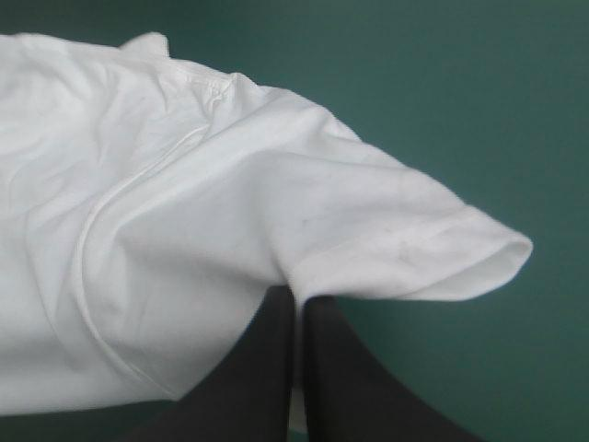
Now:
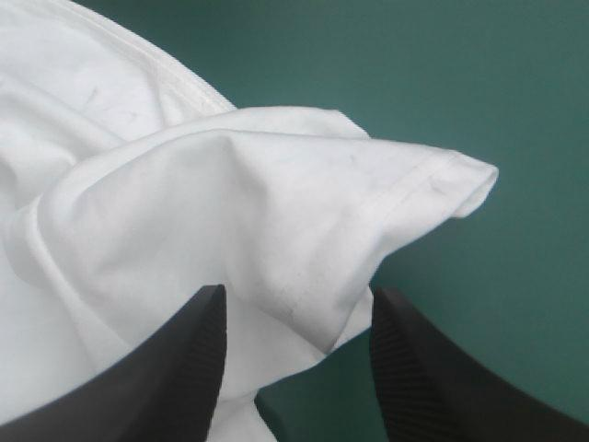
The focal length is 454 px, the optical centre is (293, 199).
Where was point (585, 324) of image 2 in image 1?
[505, 83]
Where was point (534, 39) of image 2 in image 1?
out of view
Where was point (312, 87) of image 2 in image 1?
out of view
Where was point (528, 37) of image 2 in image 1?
out of view
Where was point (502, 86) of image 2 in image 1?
out of view
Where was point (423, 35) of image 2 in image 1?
out of view
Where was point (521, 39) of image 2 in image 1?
out of view
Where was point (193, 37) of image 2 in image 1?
out of view
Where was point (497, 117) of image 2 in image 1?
out of view
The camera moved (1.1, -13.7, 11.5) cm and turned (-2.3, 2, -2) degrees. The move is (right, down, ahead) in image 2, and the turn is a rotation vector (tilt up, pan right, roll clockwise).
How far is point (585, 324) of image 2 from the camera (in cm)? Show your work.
Same point in image 1: (505, 83)
Lens distortion: small
Corrected for the turn = (505, 83) rotated by (2.3, -2, 2) degrees = (492, 73)
Shift in y = 73 - 324 = -251 px
Pixels from centre = 73 - 199 = -126 px
Depth = (focal length × move down - pixels from centre × move ahead) / shift = (454 × (-13.7) - (-126) × 11.5) / (-251) = (-6219.8 - (-1449)) / (-251) = -4770.8 / (-251) = 19.0 cm
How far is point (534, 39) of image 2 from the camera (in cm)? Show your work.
Same point in image 1: out of view, so can't triangulate
Depth ≈ 19.9 cm
